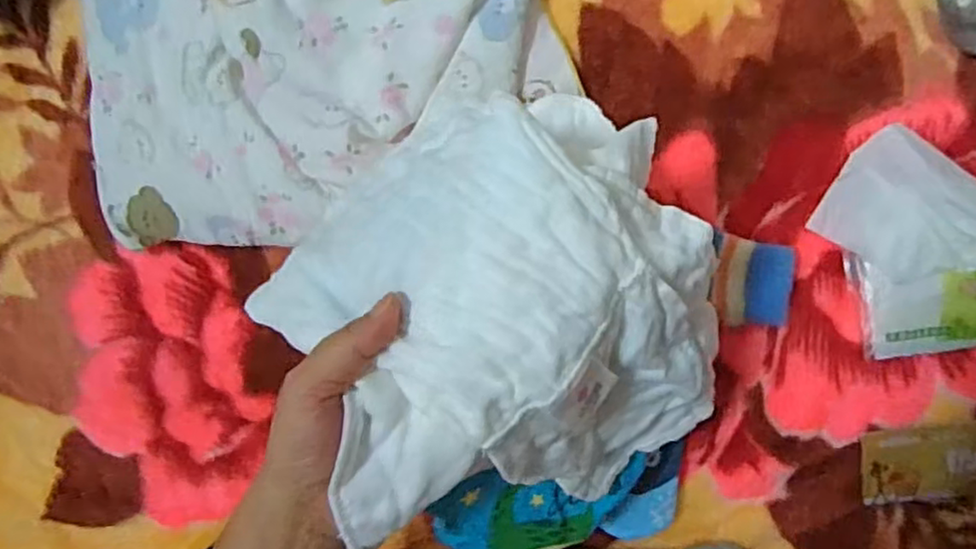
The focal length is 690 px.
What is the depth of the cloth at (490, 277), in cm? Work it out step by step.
Opposite edges: (244, 310), (656, 138)
Physical size ~ 22.0 cm
Apparent size = sqrt((656 - 244)**2 + (310 - 138)**2) = 446 px
Distance from the camera = focal length * physical size / apparent size = 690 * 22.0 / 446 = 34.0 cm
